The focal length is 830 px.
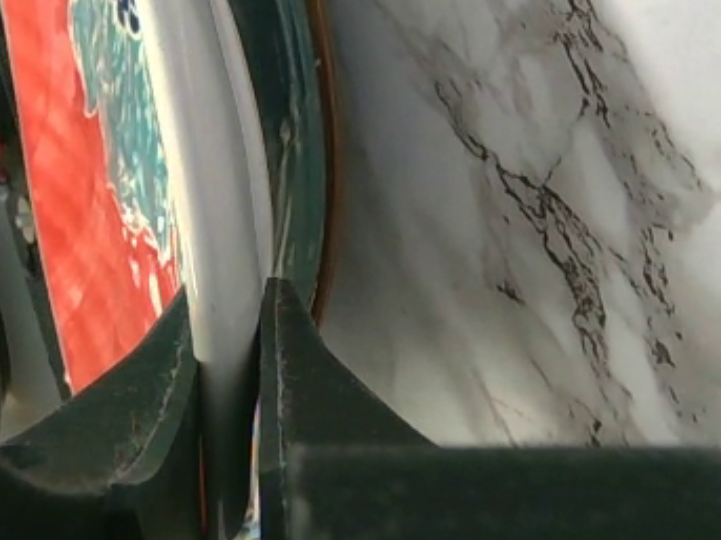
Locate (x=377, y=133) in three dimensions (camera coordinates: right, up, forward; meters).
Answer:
(0.004, 0.034, 0.206)

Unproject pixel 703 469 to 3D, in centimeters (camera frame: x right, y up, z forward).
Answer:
(1.4, -0.8, 3.6)

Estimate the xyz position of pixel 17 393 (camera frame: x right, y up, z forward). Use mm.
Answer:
(-274, -100, 647)

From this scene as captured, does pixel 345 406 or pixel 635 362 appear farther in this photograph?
pixel 635 362

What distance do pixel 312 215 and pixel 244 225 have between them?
0.244ft

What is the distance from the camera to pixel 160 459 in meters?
0.07

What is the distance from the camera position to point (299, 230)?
0.19 metres

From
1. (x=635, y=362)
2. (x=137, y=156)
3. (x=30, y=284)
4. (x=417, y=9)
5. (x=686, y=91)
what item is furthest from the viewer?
(x=30, y=284)

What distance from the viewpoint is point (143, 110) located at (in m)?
0.19

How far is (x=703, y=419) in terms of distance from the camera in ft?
0.51

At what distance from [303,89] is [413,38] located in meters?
0.03

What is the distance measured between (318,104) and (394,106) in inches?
1.07

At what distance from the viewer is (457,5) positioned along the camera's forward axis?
0.570ft

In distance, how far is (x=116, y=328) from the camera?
25.3cm

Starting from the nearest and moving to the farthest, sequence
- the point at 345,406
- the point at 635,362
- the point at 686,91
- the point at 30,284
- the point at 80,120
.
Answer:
1. the point at 345,406
2. the point at 686,91
3. the point at 635,362
4. the point at 80,120
5. the point at 30,284

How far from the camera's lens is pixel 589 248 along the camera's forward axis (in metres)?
0.16

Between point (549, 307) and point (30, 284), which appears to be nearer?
point (549, 307)

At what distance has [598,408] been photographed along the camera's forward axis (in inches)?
6.80

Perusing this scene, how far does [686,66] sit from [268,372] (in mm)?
88

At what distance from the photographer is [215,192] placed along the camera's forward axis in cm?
11.0

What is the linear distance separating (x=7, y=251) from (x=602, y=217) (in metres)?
0.51

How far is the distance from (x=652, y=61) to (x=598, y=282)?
0.04 m

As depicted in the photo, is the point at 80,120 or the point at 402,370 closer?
the point at 402,370
